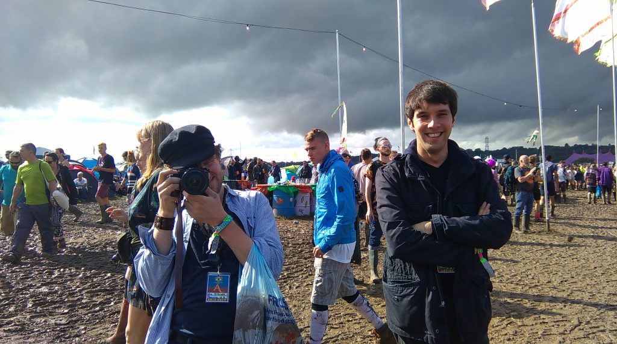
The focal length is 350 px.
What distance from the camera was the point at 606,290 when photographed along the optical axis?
15.6 feet

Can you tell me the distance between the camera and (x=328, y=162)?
3.52m

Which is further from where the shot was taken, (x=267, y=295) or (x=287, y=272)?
(x=287, y=272)

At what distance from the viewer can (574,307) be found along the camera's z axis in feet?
13.9

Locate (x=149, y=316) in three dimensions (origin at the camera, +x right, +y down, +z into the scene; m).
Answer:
(-0.92, 0.83, 2.01)

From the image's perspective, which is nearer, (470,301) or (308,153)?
(470,301)

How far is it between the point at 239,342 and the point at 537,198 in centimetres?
1042

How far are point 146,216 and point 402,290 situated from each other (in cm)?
143

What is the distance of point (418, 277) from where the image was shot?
1782 mm

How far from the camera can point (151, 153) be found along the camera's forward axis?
242 centimetres

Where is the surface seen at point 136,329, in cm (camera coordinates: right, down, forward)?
(-100, 92, 204)

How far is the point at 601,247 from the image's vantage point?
24.0 feet

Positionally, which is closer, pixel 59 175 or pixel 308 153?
pixel 308 153

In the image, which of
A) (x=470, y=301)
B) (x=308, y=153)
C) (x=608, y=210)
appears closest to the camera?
(x=470, y=301)

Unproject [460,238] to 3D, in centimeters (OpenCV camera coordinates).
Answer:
(75, 33, 174)

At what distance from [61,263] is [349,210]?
19.0 ft

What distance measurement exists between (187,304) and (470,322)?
1.34 metres

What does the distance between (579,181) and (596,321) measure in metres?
28.7

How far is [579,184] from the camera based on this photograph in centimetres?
2677

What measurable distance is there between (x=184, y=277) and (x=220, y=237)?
0.27m

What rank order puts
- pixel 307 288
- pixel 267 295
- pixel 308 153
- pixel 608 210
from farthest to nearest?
1. pixel 608 210
2. pixel 307 288
3. pixel 308 153
4. pixel 267 295

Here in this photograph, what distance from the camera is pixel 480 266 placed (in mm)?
1819

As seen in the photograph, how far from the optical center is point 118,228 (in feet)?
32.0
